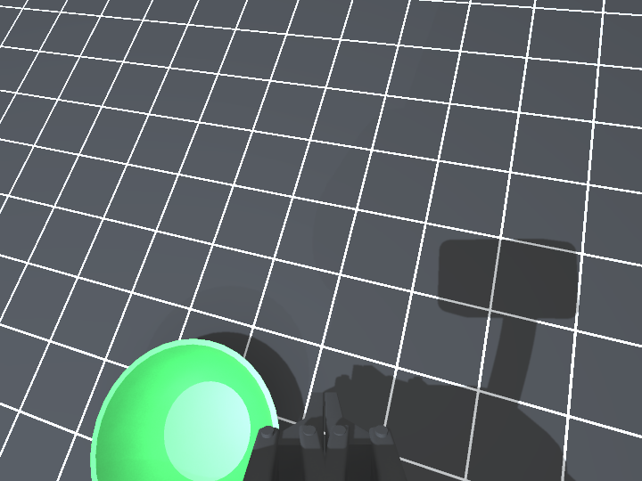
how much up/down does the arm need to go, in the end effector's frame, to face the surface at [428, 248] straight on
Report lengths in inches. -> 2.3 inches up
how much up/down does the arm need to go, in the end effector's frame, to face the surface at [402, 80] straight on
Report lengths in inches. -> 6.8 inches up
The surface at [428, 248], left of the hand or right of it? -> right
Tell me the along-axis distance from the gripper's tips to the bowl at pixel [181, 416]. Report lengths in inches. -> 2.0 inches
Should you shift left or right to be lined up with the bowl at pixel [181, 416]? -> left
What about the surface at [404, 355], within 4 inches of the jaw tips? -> yes
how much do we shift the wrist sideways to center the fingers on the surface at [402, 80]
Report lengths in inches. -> 2.3 inches to the right
